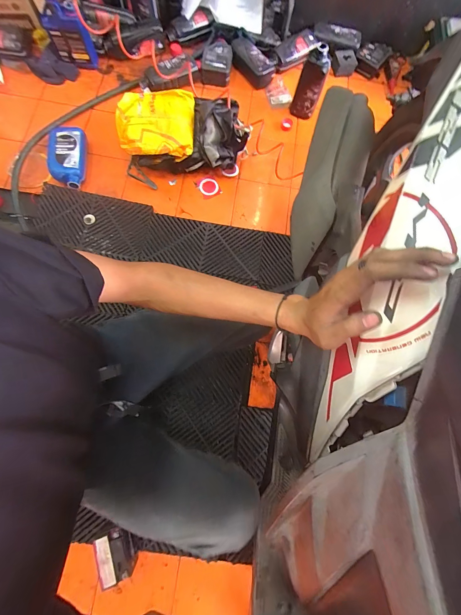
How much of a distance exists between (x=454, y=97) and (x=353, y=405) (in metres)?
0.330

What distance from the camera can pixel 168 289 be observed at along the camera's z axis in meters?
0.378

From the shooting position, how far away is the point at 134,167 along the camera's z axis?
0.930 m

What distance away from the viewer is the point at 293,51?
105.1cm

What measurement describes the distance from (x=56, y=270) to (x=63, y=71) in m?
1.218

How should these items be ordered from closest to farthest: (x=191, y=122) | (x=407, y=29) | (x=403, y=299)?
(x=403, y=299), (x=191, y=122), (x=407, y=29)

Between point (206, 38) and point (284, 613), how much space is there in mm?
1734

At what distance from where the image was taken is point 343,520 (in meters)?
0.287

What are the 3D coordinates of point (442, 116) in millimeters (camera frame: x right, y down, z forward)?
(206, -186, 261)

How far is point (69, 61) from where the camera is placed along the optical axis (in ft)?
3.320

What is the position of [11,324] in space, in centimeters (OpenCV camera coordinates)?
(-21.6, 1.7, 26.5)

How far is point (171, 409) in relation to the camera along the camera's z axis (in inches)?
31.17

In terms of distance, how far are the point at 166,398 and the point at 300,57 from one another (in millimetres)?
1344

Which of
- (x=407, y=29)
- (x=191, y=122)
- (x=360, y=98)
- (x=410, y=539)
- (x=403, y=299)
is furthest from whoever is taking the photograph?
(x=407, y=29)

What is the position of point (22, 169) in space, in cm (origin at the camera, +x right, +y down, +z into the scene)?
(-70.7, -47.0, 91.3)

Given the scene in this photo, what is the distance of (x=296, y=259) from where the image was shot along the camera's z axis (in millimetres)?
622

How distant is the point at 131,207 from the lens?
0.925 m

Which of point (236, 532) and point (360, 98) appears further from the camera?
point (360, 98)

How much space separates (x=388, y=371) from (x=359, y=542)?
17.4cm

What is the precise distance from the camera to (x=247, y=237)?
0.935m

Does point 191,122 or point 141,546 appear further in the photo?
point 191,122

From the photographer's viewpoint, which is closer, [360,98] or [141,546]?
[360,98]

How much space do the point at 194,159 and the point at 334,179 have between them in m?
0.560
